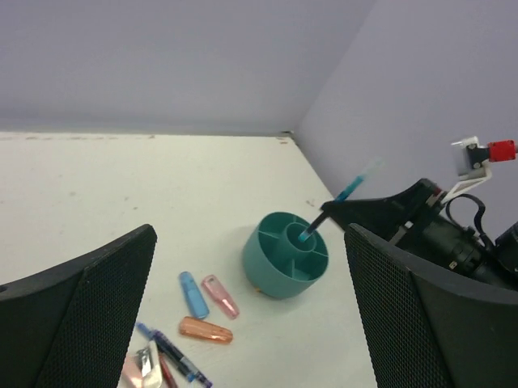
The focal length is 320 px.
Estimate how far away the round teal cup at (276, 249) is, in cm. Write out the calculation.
True size ≈ 13.7 cm
Opposite edges: (255, 228), (311, 284)
Size in pixels = √((311 − 255)² + (284 − 228)²) = 79 px
Depth = focal length × true size / size in pixels = 320 × 13.7 / 79 = 55.5 cm
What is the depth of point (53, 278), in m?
0.085
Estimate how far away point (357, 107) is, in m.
0.869
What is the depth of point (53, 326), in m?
0.080
